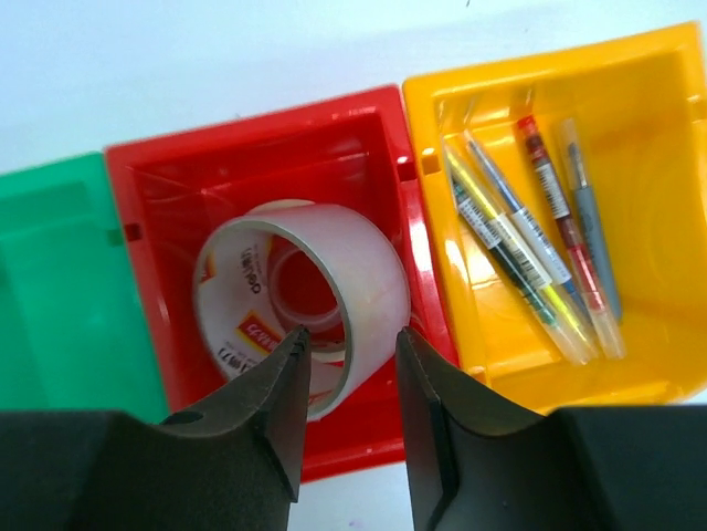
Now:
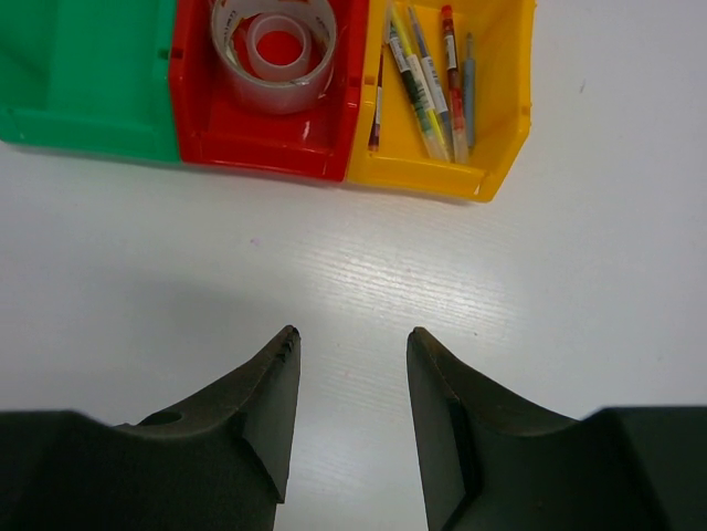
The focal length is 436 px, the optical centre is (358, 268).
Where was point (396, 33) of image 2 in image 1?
[465, 193]
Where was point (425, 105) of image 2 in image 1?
[538, 283]
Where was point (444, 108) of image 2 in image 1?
[566, 277]
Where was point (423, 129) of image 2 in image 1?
[545, 321]
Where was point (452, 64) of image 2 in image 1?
[562, 210]
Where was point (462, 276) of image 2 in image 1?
hidden
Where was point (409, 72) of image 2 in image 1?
[501, 245]
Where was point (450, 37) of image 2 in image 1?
[545, 166]
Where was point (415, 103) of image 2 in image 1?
[523, 287]
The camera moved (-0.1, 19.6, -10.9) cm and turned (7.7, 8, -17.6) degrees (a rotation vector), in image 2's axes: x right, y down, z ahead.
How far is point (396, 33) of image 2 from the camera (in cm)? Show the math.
Same point in image 1: (465, 193)
Lens distortion: small
With the camera's turn undone = (465, 193) rotated by (-7.7, -8, 17.6) degrees = (410, 278)
Shift in y = 278 - 33 = 245 px
Pixels from centre = 278 - 268 = 10 px
Depth = (focal length * move down - pixels from centre * move ahead) / shift = (436 * 19.6 - 10 * (-10.9)) / 245 = (8545.6 - (-109)) / 245 = 8654.6 / 245 = 35.3 cm
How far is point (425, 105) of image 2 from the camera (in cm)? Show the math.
Same point in image 1: (538, 283)
Lens distortion: small
With the camera's turn undone = (538, 283) rotated by (-7.7, -8, 17.6) degrees = (453, 383)
Shift in y = 383 - 105 = 278 px
Pixels from centre = 383 - 268 = 115 px
Depth = (focal length * move down - pixels from centre * move ahead) / shift = (436 * 19.6 - 115 * (-10.9)) / 278 = (8545.6 - (-1253.5)) / 278 = 9799.1 / 278 = 35.2 cm
